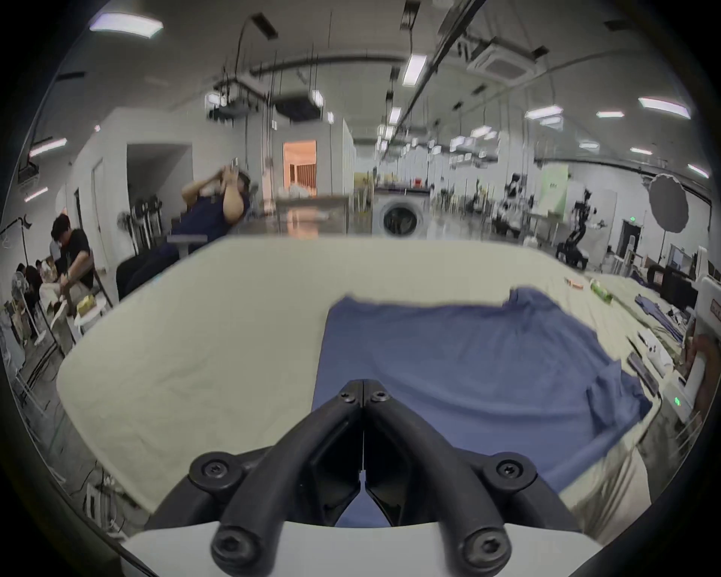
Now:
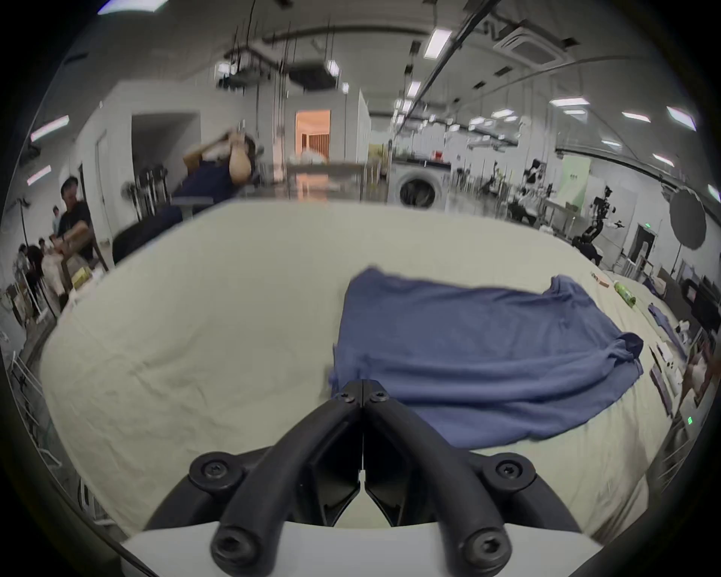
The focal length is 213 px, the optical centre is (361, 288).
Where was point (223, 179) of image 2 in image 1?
[217, 217]
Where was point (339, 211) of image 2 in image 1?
[324, 246]
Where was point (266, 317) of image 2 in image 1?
[265, 339]
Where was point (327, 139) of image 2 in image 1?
[314, 168]
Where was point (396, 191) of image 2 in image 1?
[380, 220]
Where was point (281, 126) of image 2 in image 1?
[269, 157]
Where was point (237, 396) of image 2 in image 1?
[245, 394]
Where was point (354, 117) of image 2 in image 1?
[339, 147]
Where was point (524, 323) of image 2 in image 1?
[479, 332]
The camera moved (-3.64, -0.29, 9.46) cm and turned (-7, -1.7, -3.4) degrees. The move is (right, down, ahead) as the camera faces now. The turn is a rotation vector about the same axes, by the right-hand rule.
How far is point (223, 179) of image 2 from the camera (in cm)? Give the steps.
Match in image 1: (217, 217)
Lens distortion: too large to triangulate
Depth ≈ 97.2 cm
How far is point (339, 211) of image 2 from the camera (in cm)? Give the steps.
Match in image 1: (324, 246)
Lens distortion: small
Corrected for the turn = (324, 246) rotated by (7, 1.7, 3.4) degrees = (333, 216)
Shift in x = 333 − 339 = -6 px, too small to triangulate
Depth ≈ 79.2 cm
